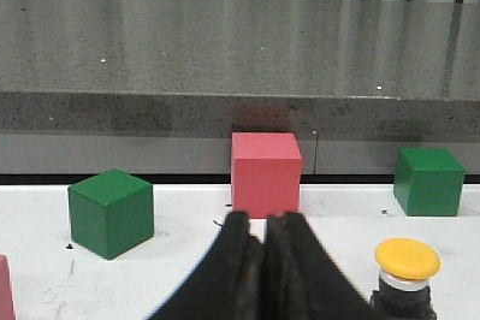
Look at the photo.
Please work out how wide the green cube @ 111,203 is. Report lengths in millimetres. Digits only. 64
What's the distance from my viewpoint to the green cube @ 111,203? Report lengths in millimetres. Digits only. 449
